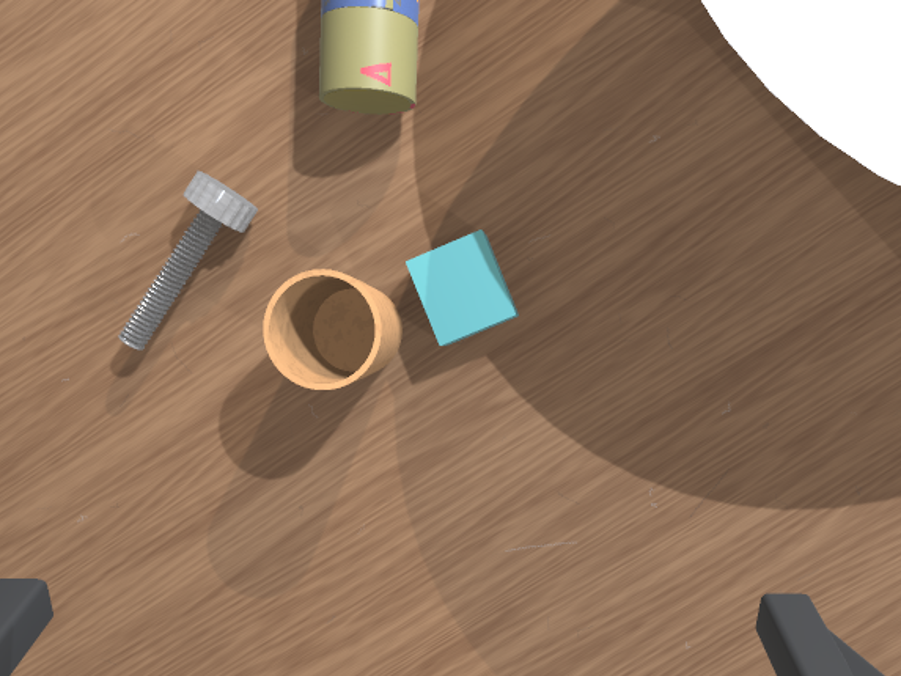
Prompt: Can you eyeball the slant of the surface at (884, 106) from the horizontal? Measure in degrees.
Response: 51

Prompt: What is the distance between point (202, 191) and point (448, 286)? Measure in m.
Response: 0.092

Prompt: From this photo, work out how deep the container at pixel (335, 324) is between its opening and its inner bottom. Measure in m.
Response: 0.040

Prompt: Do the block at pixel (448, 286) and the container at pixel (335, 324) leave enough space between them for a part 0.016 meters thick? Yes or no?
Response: No

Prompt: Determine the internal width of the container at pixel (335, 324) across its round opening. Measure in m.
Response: 0.034

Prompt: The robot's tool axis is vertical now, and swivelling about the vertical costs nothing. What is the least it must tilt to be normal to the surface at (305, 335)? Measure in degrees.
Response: 86

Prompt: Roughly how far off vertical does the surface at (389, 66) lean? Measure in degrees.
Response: 52

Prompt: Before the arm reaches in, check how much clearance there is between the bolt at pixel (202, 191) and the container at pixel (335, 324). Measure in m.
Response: 0.035

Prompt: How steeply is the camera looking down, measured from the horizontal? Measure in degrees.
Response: 82

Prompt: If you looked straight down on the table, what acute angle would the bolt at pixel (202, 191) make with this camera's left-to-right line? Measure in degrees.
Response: 55

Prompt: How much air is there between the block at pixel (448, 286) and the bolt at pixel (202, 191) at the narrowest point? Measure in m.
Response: 0.059

